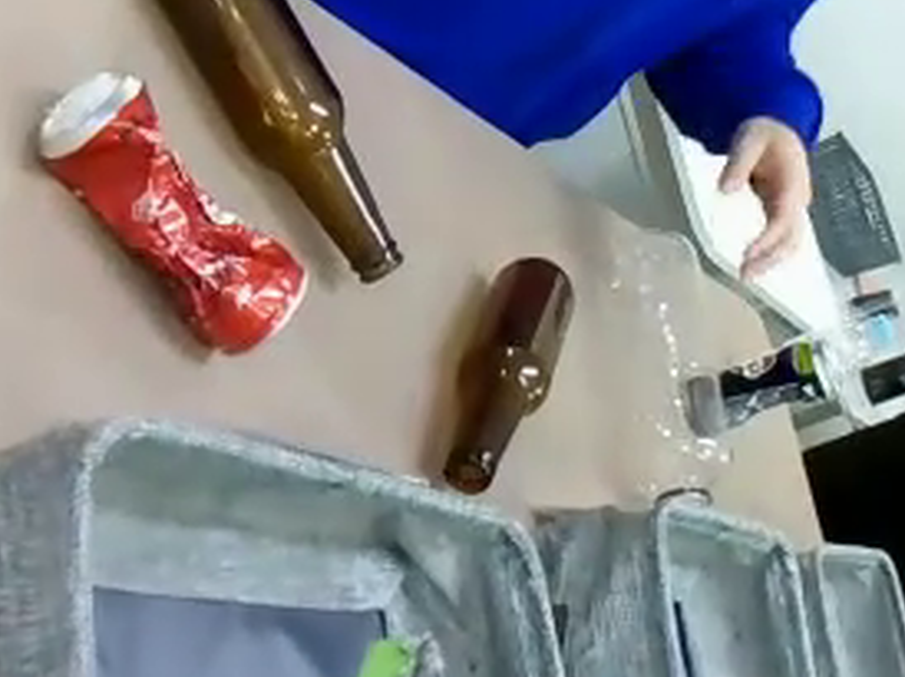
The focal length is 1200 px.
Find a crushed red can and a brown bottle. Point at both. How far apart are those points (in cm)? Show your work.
Crushed red can: at (236, 285), depth ~ 47.9 cm
Brown bottle: at (229, 11), depth ~ 53.9 cm
Difference in the image plane ~ 13.4 cm
Depth difference = 53.9 - 47.9 = 6.0 cm
Straight-line distance = sqrt(difference in the image plane**2 + depth difference**2) = sqrt(13.4**2 + 6.0**2) = 14.7 cm
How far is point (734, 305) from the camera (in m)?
1.292
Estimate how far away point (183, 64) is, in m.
0.567
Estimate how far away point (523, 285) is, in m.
0.724
